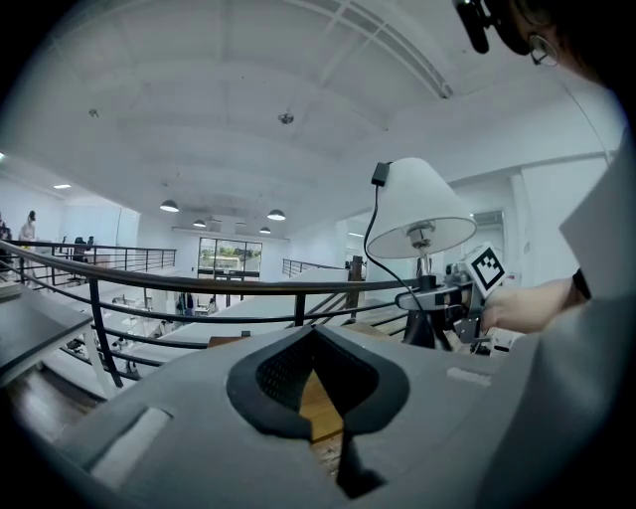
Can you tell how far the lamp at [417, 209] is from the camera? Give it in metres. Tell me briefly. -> Somewhere near 0.19 meters.
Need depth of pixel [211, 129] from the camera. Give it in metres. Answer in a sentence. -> It's about 2.19 meters away.
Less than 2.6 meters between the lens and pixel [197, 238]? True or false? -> false
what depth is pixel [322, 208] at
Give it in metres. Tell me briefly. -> Roughly 4.10 meters from the viewpoint.
